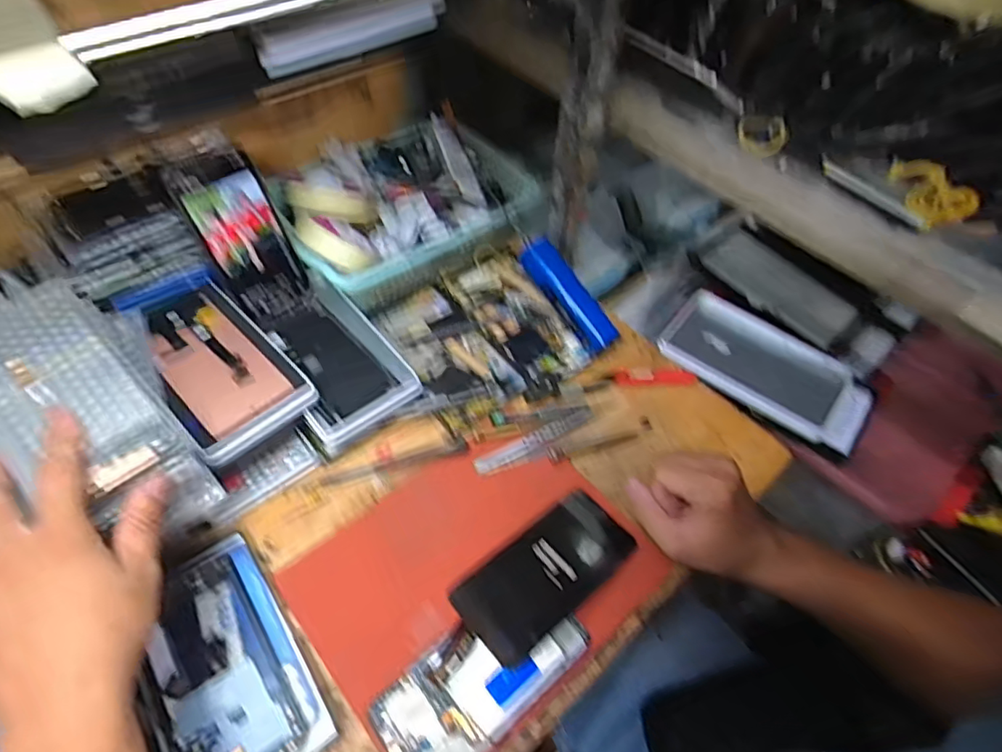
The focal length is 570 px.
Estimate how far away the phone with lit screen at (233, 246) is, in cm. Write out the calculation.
Edge pixels: (196, 155), (292, 312)
Actual size ≈ 17.4 cm
Apparent size = sqrt((292 - 196)^2 + (312 - 155)^2) = 184 px
Depth = focal length * actual size / apparent size = 570 * 17.4 / 184 = 53.9 cm
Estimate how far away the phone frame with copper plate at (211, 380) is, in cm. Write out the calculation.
Edge pixels: (204, 286), (314, 405)
Actual size ≈ 14.1 cm
Apparent size = sqrt((314 - 204)^2 + (405 - 286)^2) = 162 px
Depth = focal length * actual size / apparent size = 570 * 14.1 / 162 = 49.6 cm
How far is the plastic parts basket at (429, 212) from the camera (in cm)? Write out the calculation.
Edge pixels: (303, 262), (516, 160)
Actual size ≈ 27.3 cm
Apparent size = sqrt((516 - 303)^2 + (262 - 160)^2) = 236 px
Depth = focal length * actual size / apparent size = 570 * 27.3 / 236 = 65.9 cm
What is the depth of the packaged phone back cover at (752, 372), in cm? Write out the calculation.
Edge pixels: (671, 319), (865, 423)
Actual size ≈ 23.5 cm
Apparent size = sqrt((865 - 671)^2 + (423 - 319)^2) = 220 px
Depth = focal length * actual size / apparent size = 570 * 23.5 / 220 = 60.9 cm
